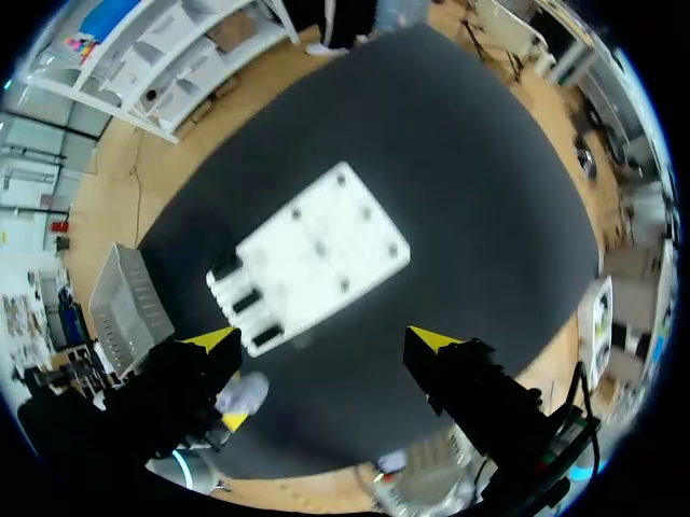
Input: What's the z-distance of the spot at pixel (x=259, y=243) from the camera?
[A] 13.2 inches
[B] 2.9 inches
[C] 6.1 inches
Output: A
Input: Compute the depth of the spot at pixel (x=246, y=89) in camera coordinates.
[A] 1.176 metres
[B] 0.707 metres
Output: A
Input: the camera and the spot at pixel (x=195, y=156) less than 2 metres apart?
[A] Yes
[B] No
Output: A
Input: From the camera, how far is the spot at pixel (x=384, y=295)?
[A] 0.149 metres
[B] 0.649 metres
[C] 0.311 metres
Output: C
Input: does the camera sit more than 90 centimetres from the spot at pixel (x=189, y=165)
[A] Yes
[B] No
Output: A
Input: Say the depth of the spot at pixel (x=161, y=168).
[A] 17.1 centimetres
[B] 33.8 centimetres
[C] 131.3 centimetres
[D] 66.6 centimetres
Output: C
